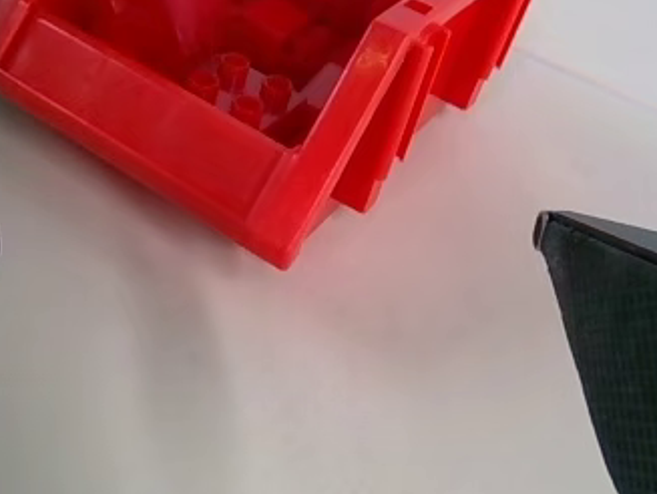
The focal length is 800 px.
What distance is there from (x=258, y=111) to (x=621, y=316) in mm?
160

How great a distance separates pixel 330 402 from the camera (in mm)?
200

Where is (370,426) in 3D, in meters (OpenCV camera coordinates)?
(0.010, 0.043, 0.197)

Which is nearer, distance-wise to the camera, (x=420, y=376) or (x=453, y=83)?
(x=420, y=376)

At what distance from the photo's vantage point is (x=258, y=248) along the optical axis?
21.0 cm

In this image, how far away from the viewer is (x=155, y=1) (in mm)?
275

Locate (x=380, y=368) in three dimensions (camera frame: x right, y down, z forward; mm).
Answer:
(13, 31, 210)

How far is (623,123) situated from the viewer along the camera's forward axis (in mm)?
330

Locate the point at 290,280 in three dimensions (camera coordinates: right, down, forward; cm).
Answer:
(-1.1, 0.9, 22.6)

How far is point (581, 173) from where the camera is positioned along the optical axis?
296mm

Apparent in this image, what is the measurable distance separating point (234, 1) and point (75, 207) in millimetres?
113

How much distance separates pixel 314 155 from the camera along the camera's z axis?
0.21 metres

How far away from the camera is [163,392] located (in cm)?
19.2

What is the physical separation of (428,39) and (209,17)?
103mm

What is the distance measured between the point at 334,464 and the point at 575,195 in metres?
0.14

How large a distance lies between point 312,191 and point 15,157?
100 millimetres

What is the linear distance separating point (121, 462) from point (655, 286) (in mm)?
130

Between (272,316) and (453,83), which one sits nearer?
(272,316)

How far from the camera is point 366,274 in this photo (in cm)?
23.4

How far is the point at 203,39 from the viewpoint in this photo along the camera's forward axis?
0.28m
